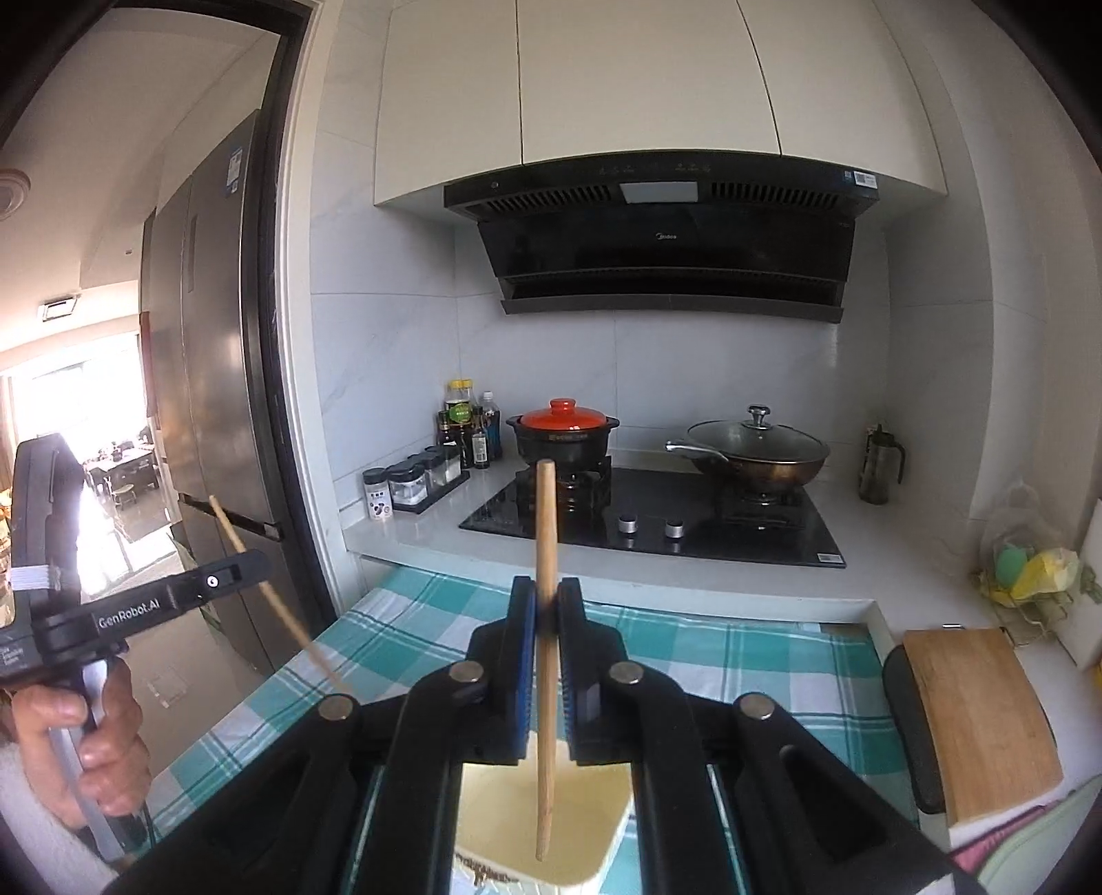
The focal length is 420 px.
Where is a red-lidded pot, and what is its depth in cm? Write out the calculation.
Position in the image: (564, 433)
Edges: (506, 422), (608, 443)
Size in the image = sqrt((608 - 506)**2 + (443 - 422)**2) = 104 px
Real size ~ 23.3 cm
Distance from the camera = focal length * real size / size in the image = 420 * 23.3 / 104 = 94.1 cm
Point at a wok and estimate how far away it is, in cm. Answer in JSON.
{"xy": [759, 455], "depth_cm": 70.0}
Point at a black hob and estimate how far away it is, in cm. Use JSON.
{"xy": [724, 511], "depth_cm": 79.0}
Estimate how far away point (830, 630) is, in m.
0.527
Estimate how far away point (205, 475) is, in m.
0.966
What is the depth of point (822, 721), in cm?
38.0
